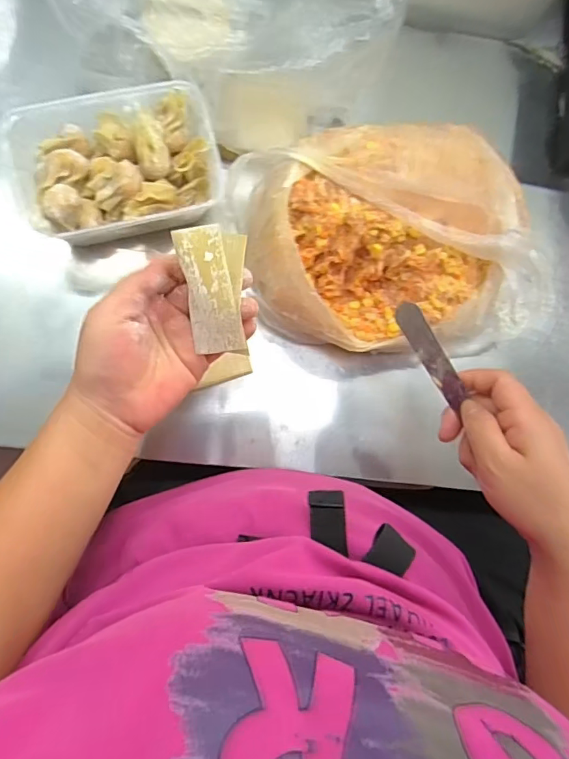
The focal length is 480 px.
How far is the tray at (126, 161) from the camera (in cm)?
40.5
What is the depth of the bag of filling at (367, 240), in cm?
41.7
